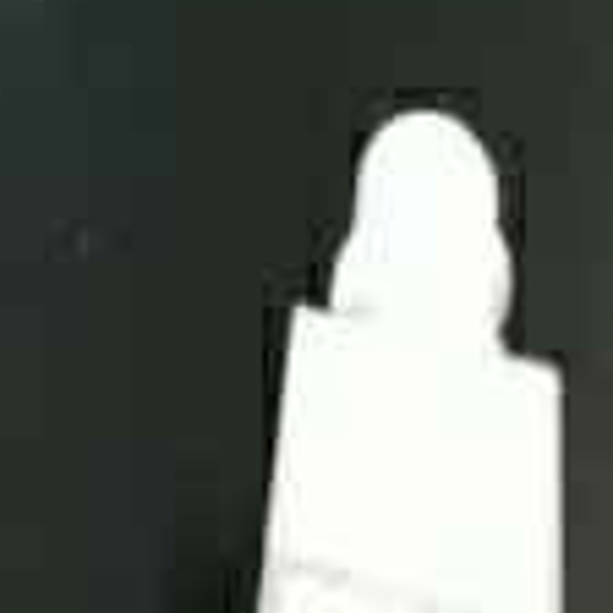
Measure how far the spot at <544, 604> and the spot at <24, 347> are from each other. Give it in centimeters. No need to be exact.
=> Roughly 8cm in a straight line.
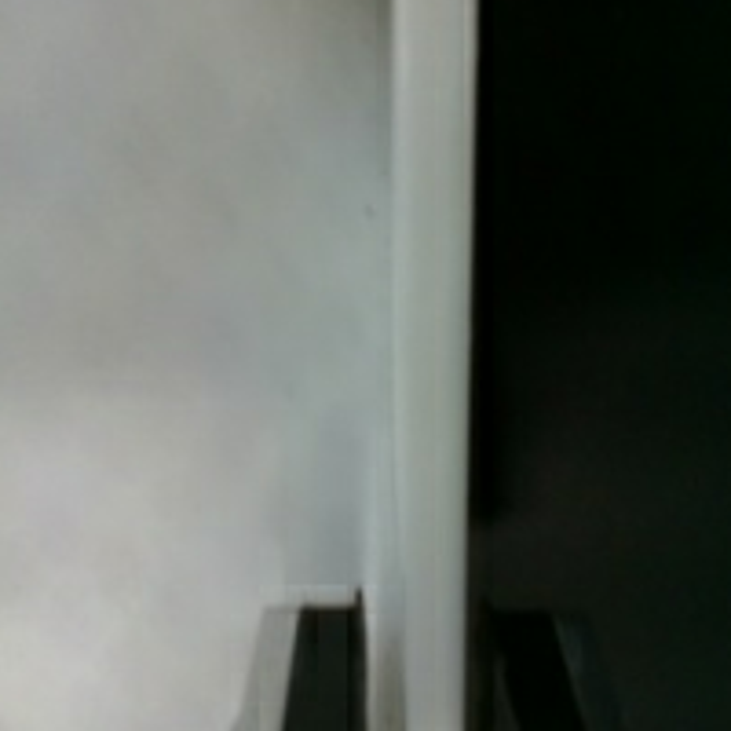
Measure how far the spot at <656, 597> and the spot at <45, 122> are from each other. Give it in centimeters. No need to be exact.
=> Roughly 9cm in a straight line.
